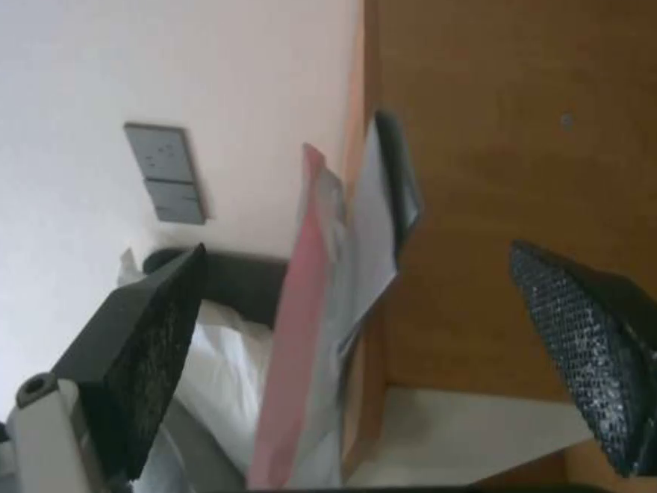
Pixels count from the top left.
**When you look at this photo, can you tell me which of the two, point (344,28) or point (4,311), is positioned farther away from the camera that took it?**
point (4,311)

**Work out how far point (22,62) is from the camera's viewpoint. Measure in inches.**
19.0

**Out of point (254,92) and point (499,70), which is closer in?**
point (499,70)

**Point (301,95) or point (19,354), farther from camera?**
point (19,354)

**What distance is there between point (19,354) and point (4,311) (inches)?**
10.1

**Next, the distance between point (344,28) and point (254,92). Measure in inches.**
5.6

